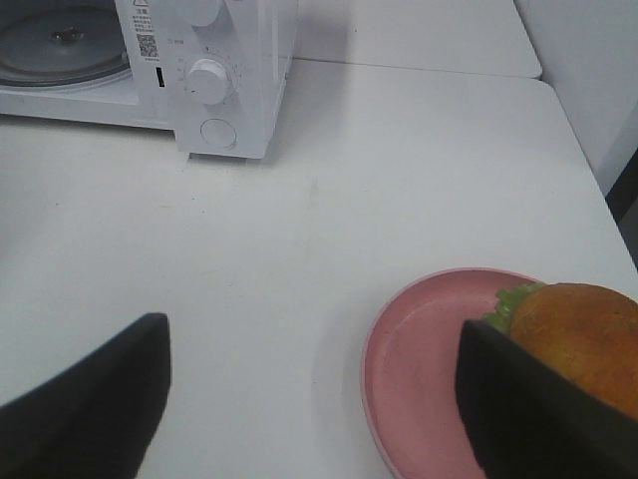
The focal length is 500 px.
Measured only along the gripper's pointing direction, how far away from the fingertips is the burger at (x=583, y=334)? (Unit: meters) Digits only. 0.143
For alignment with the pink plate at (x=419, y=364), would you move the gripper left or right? right
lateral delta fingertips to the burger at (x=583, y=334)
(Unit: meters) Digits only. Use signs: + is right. +0.155
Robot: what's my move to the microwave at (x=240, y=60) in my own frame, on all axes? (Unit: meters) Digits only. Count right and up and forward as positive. -0.062, +0.048, +0.361
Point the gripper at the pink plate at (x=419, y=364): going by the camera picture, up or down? down
